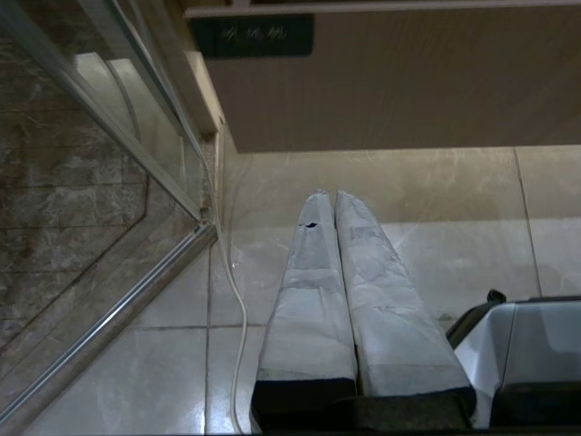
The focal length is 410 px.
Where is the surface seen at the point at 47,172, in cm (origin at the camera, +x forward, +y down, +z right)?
(78.9, -8.6, -46.7)

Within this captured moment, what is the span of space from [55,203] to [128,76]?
1.463 feet

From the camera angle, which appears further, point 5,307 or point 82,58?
point 5,307

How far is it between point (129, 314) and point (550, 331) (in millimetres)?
631

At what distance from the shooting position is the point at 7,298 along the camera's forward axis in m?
0.725

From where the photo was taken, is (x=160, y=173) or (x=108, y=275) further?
(x=108, y=275)

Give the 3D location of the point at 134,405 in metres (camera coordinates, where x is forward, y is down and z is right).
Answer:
(0.684, 0.319, -0.264)

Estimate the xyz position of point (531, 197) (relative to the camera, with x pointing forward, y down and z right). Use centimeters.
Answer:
(76.7, -3.9, 45.9)

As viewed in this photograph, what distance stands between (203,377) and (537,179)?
72.0 cm

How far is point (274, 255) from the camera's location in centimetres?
74.9

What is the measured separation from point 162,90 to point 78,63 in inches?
8.67

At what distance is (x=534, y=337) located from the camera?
1.529 ft

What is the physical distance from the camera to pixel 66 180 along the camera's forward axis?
78.3cm

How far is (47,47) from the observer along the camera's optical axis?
0.297 meters

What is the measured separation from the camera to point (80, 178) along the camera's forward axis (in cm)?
78.2

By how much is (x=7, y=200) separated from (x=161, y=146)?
442 millimetres

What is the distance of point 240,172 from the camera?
0.799 meters

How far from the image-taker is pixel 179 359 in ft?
2.301

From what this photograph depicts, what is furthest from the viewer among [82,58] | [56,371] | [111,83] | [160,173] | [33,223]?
[33,223]

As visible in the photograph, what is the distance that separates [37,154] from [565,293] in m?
1.023

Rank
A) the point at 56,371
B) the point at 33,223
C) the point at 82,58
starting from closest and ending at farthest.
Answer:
the point at 82,58 → the point at 56,371 → the point at 33,223

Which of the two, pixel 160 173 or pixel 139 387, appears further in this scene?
pixel 139 387

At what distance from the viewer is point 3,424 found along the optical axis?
2.128 ft
